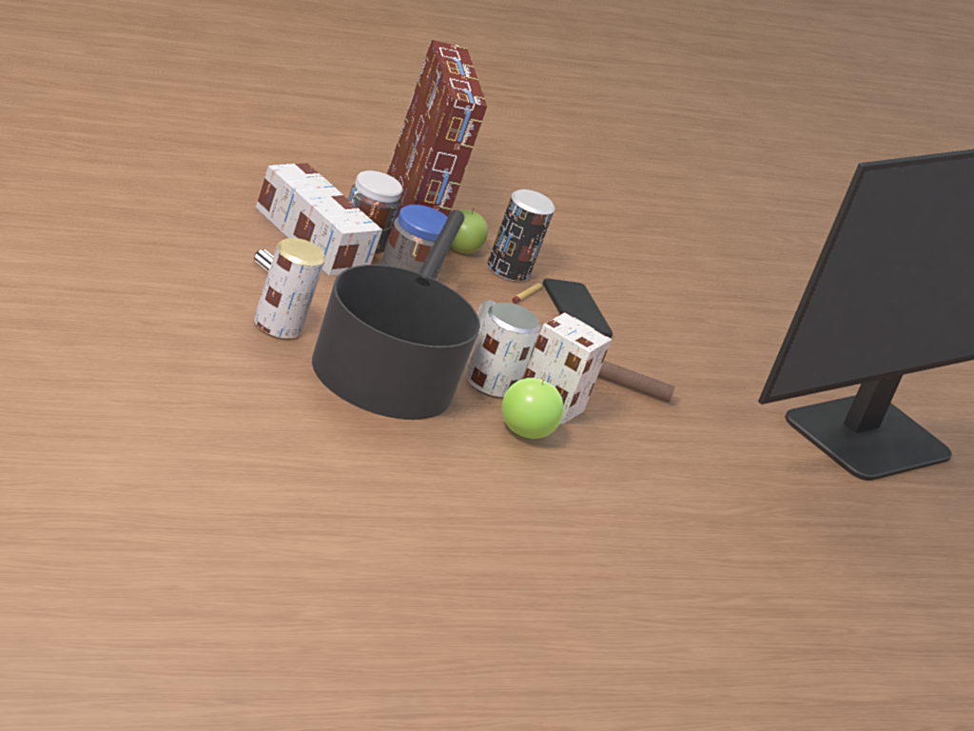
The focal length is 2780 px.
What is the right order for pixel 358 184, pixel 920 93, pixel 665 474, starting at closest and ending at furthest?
pixel 665 474 → pixel 358 184 → pixel 920 93

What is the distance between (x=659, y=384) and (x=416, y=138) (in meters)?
0.515

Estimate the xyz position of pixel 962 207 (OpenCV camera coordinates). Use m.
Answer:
(0.643, -0.213, 3.767)

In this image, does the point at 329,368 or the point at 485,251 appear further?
the point at 485,251

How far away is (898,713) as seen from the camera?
337.8cm

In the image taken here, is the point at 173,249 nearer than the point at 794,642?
No

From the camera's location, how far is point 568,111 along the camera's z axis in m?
4.644

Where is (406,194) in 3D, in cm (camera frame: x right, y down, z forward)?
(-11.6, -24.6, 400.8)

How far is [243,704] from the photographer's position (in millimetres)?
2985

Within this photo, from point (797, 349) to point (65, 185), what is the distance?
1039 millimetres

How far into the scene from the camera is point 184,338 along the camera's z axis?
3.610m

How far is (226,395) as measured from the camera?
3.521 m

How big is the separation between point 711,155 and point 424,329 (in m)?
1.086

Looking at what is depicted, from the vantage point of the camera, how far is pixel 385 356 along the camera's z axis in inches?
139.97

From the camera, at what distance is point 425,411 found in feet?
11.869

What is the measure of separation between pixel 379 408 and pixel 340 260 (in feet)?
1.164

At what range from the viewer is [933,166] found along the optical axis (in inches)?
143.89
